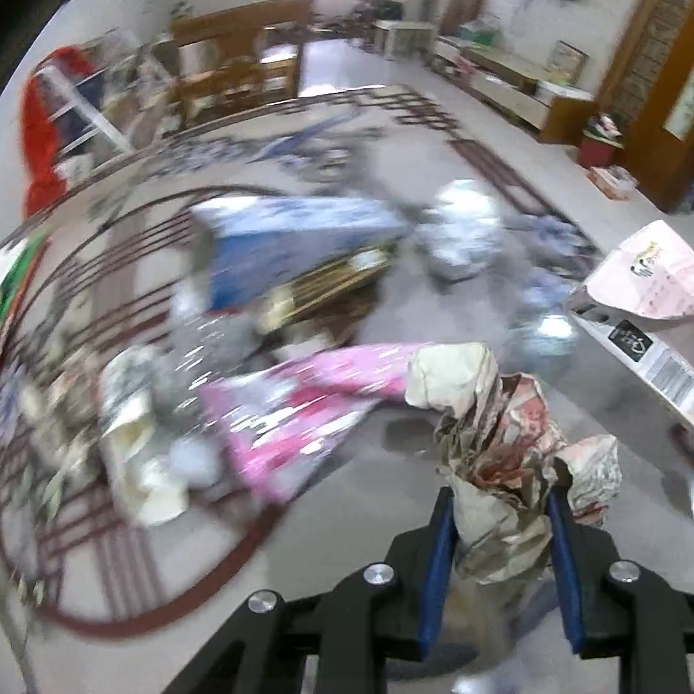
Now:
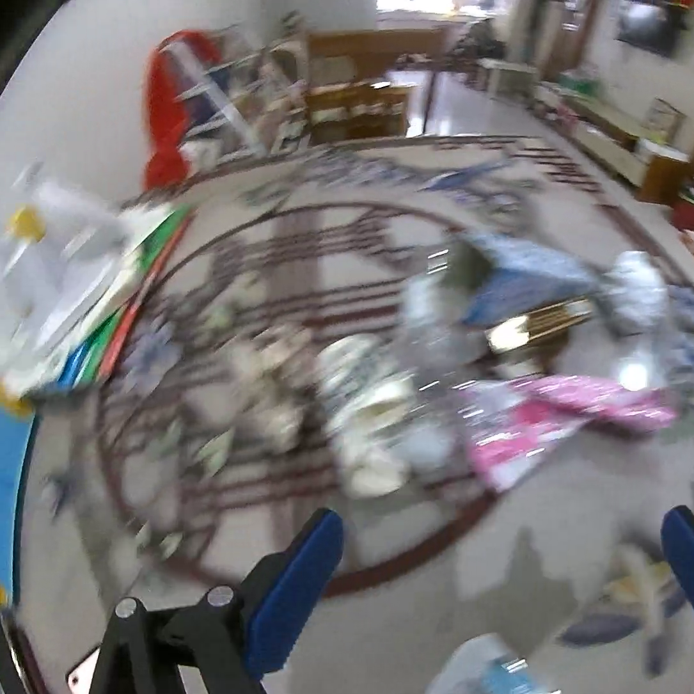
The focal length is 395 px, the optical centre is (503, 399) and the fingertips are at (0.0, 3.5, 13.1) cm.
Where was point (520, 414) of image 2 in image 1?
[291, 405]
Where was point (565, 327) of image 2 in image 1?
[348, 286]
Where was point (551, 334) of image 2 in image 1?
[329, 300]
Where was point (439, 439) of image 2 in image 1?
[207, 451]
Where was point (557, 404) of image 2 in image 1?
[333, 386]
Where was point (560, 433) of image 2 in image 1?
[344, 421]
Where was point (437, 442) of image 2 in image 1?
[205, 455]
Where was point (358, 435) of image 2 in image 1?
[119, 463]
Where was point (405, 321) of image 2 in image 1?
[175, 319]
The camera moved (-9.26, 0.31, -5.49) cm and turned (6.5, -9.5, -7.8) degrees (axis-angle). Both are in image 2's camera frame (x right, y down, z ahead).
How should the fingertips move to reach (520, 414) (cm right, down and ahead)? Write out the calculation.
Match in image 1: (291, 405)
Lens distortion: too large to triangulate
Depth ≈ 25.9 cm
Right of the camera = (x - centre x) × depth / focal length = (520 - 503) × 25.9 / 395 = 1.1 cm
Down from the camera = (y - centre y) × depth / focal length = (414 - 399) × 25.9 / 395 = 1.0 cm
Offset = (right, down, depth) - fingertips = (1.1, 1.0, 25.9) - (0.0, 3.5, 13.1) = (1.1, -2.5, 12.8) cm
Between the fingers? no
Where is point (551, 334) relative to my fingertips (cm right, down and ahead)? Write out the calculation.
Match in image 1: (329, 300)
Lens distortion: too large to triangulate
Depth ≈ 27.7 cm
Right of the camera = (x - centre x) × depth / focal length = (551 - 503) × 27.7 / 395 = 3.4 cm
Down from the camera = (y - centre y) × depth / focal length = (334 - 399) × 27.7 / 395 = -4.6 cm
Offset = (right, down, depth) - fingertips = (3.4, -4.6, 27.7) - (0.0, 3.5, 13.1) = (3.4, -8.1, 14.6) cm
Between the fingers? no
